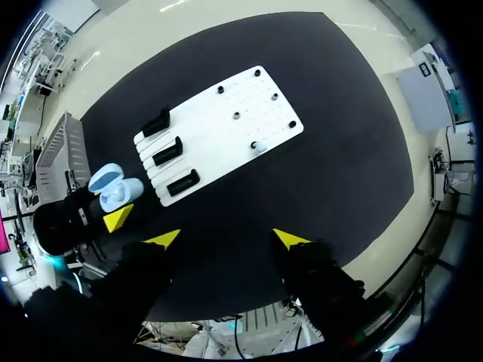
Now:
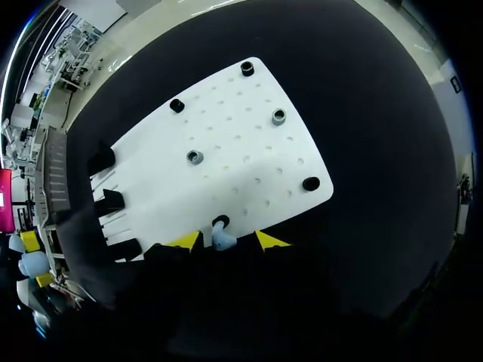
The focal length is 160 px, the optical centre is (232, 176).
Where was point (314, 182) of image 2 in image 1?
[293, 123]
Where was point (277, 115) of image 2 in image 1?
[274, 95]
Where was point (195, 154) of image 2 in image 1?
[237, 113]
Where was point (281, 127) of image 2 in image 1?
[276, 101]
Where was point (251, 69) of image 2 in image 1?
[259, 73]
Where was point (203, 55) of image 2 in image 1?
[226, 61]
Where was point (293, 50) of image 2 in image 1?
[277, 61]
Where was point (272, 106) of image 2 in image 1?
[271, 92]
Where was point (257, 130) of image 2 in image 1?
[265, 103]
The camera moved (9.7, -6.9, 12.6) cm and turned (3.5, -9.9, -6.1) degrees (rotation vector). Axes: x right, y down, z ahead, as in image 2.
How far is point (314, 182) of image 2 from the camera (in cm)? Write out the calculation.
Same point in image 1: (293, 123)
Lens distortion: too large to triangulate
Estimated depth ≈ 11.1 cm
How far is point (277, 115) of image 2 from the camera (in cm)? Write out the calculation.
Same point in image 1: (274, 95)
Lens distortion: too large to triangulate
Estimated depth ≈ 12.6 cm
